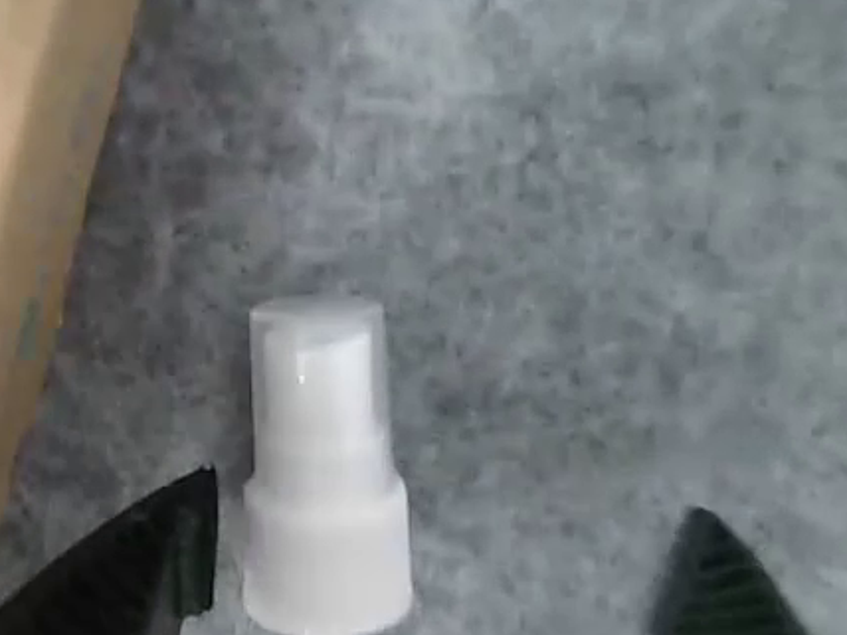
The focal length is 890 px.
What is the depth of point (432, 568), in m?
0.14
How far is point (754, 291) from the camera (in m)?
0.13
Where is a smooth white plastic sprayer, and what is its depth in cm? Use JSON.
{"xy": [325, 497], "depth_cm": 12.0}
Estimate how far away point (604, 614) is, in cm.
13.9
